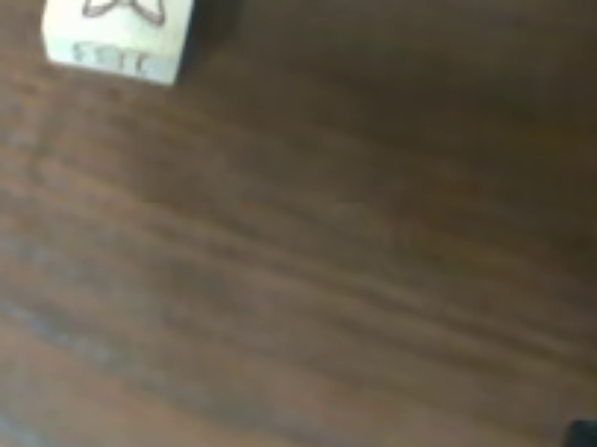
Seen from the camera, pixel (507,13) lies at a depth of 0.24 metres.
The range from the camera to pixel (277,313) is 0.23 metres.
Pixel (139,154) lies at roughly 0.22 metres from the camera.
Measured in 3D, the distance from pixel (277,313) to pixel (416,289) is 0.03 metres.
